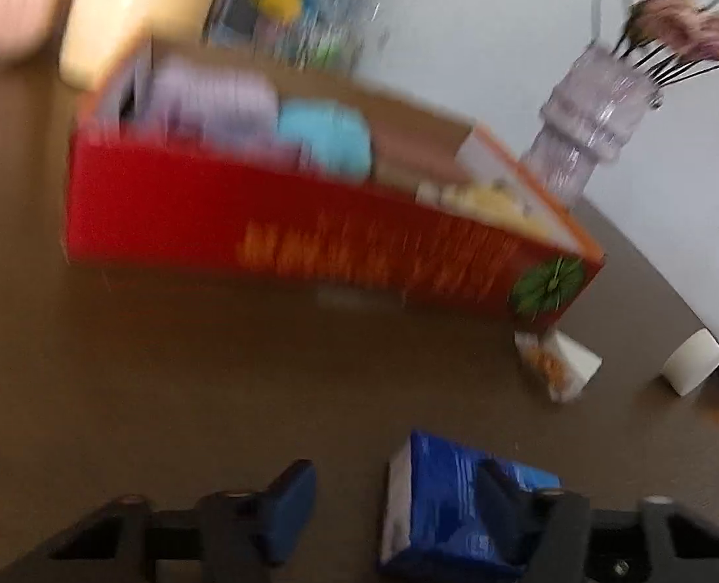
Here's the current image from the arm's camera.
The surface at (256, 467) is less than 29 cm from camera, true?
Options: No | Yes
Yes
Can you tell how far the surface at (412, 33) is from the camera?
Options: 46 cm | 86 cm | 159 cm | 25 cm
159 cm
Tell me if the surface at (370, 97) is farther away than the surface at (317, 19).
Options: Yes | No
No
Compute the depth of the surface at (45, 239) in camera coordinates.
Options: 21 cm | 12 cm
21 cm
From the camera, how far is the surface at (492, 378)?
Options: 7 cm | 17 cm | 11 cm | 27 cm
27 cm
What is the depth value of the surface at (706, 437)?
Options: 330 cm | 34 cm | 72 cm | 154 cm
34 cm
